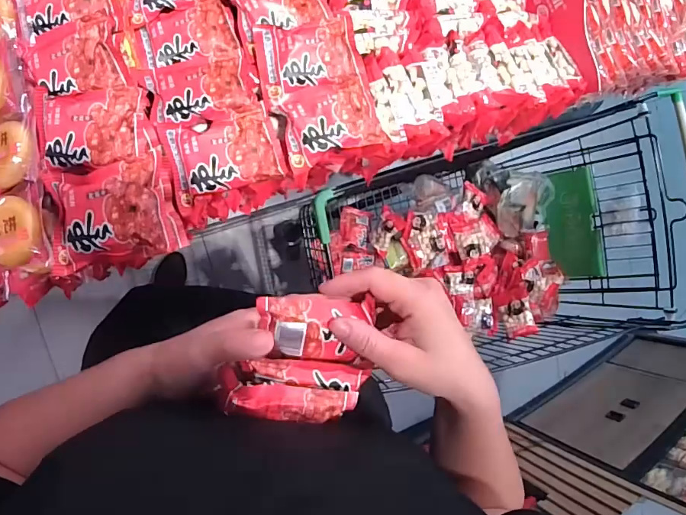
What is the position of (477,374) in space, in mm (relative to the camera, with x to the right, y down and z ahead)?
(103, 90, 341)

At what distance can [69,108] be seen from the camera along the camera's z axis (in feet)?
0.98

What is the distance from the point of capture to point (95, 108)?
306 millimetres

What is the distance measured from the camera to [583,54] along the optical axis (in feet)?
1.60

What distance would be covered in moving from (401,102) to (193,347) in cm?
30.4

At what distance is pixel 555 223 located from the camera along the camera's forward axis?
1061 millimetres

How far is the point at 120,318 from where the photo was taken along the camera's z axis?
1.35 metres

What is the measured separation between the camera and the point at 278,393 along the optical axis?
1.021 feet

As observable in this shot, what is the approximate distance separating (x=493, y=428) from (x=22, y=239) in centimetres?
40.1

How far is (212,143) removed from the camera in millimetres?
366

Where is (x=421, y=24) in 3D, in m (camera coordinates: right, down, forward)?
(0.091, -0.253, 0.464)

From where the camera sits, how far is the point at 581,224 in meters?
1.02

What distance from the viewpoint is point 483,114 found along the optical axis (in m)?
0.49

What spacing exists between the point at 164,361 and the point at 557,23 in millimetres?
585

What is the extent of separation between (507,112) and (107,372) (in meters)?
0.50

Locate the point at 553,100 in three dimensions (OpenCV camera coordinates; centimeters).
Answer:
(26.0, -18.3, 50.5)
